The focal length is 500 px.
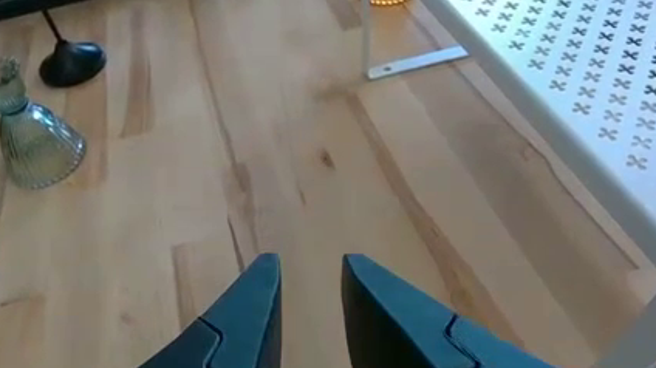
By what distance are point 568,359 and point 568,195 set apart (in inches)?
4.76

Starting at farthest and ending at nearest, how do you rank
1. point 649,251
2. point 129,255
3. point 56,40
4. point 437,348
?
1. point 56,40
2. point 129,255
3. point 649,251
4. point 437,348

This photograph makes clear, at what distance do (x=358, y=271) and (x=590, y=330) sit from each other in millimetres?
259

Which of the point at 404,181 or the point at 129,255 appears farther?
the point at 404,181

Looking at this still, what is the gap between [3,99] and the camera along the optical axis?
35.2 cm

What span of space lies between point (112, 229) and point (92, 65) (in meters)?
0.218

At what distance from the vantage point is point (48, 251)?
0.348 metres

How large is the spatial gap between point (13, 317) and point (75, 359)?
61mm

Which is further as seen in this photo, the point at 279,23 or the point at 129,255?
the point at 279,23

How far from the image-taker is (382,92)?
44.7cm

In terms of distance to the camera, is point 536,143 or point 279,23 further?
point 279,23

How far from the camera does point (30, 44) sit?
543mm

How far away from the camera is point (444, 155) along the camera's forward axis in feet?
1.295

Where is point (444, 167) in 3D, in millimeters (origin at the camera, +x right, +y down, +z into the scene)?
(86, -12, 386)

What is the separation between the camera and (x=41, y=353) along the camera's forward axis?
29.6 cm

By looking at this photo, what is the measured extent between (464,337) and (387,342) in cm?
1.3

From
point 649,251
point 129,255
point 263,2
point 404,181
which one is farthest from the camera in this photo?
point 263,2

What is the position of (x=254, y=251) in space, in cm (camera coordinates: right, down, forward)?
(-5.1, 4.6, 34.2)

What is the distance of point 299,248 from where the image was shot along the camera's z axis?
1.125 feet

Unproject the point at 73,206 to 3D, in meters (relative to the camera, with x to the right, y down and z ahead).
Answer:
(-0.200, 0.017, 0.375)

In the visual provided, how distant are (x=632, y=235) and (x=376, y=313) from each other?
14.3cm

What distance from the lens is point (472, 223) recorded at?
352 mm

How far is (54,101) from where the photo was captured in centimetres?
46.6
